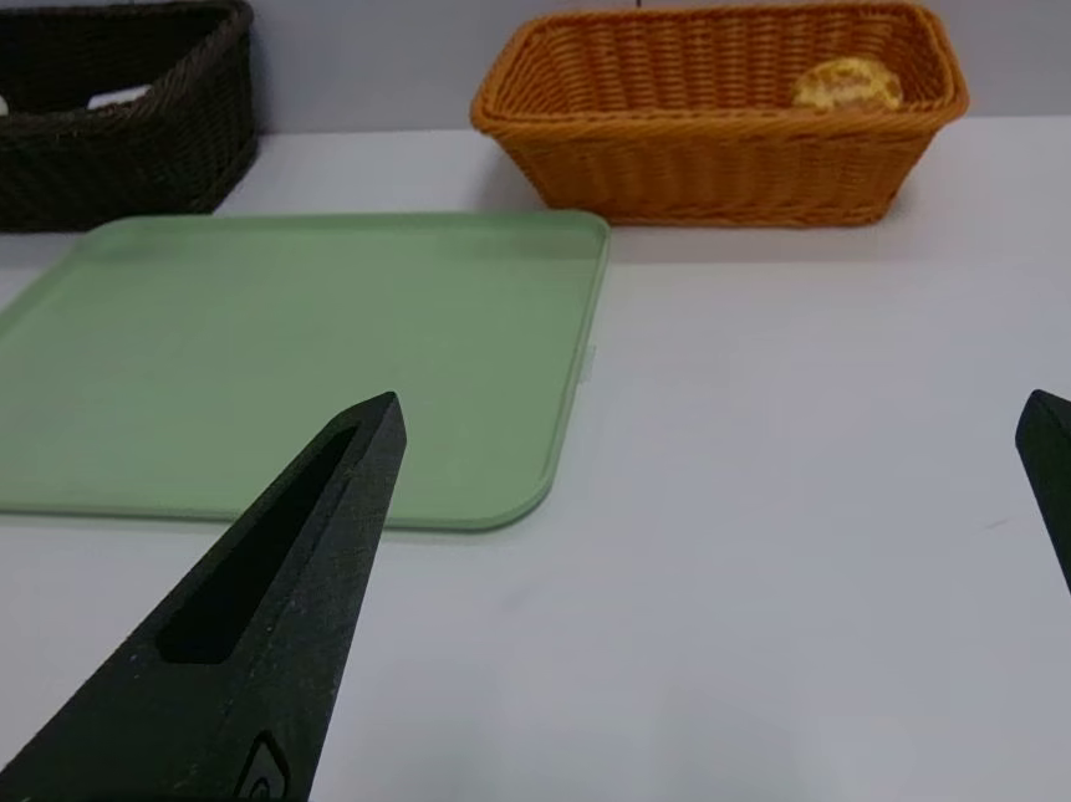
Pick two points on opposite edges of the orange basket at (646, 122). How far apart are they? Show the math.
Real span ~ 28.1 cm
Edges: (472, 114), (960, 114)
Span in pixels = 960 - 472 = 488 px
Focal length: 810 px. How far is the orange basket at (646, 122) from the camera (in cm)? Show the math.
Depth = focal length * real span / span in pixels = 810 * 28.1 / 488 = 46.6 cm
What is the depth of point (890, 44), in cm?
55.7
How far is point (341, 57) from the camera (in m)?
0.646
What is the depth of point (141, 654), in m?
0.073
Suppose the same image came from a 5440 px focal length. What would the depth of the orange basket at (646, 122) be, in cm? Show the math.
Depth = focal length * real span / span in pixels = 5440 * 28.1 / 488 = 313.2 cm
